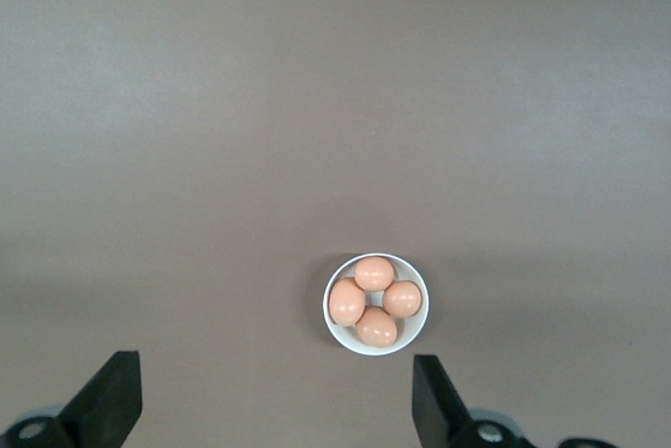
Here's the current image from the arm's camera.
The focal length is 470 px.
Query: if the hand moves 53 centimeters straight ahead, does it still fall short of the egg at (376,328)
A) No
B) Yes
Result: A
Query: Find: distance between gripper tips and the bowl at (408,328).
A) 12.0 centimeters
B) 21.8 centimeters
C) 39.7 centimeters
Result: C
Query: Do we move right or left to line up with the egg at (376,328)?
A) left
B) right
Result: B
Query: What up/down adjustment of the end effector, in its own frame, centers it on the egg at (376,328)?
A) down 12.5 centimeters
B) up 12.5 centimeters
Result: A
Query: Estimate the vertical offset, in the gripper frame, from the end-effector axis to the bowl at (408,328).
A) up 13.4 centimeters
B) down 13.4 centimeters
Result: B
